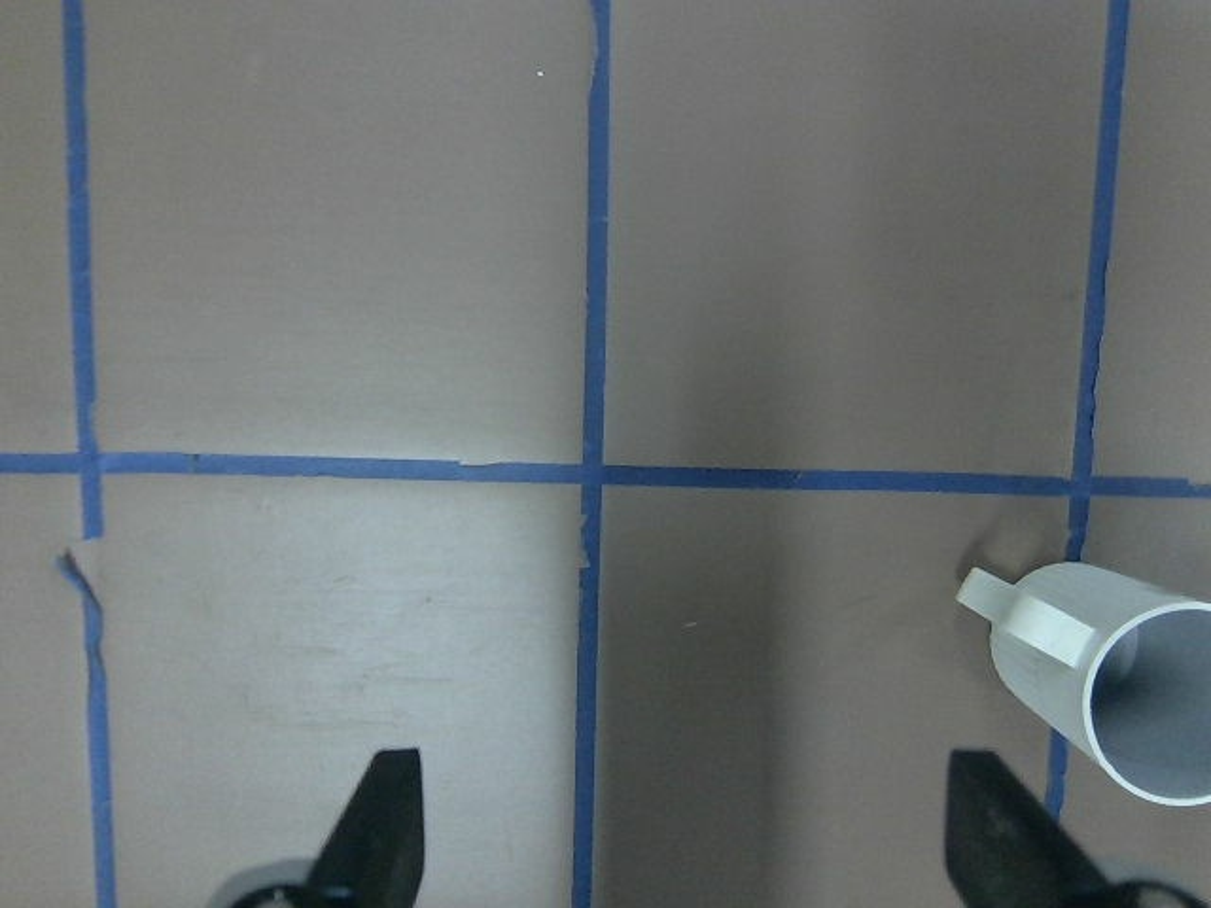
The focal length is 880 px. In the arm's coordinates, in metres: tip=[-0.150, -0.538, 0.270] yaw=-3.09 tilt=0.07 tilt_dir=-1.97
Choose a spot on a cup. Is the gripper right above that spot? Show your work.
Cup: pixel (1121, 710)
Where the gripper would land: (623, 548)
Error right in the picture ≈ 0.237 m
Error up in the picture ≈ -0.080 m
Picture right, in the arm's axes = (cos(yaw), sin(yaw)) = (cos(-3.09), sin(-3.09)) = (-0.999, -0.052)
Picture up, in the arm's axes = (-sin(yaw), cos(yaw)) = (0.052, -0.999)
Move = error right · picture right + error up · picture up = 0.237 · (-0.999, -0.052) + (-0.080) · (0.052, -0.999) = (-0.241, 0.068) m
Target = tip + move = (-0.150, -0.538) + (-0.241, 0.068) = (-0.391, -0.470) m
Length of the move = √((-0.241)² + 0.068²) = 0.250 m
Lined up (within 0.02 m)? 0.250 ≥ 0.02, so no
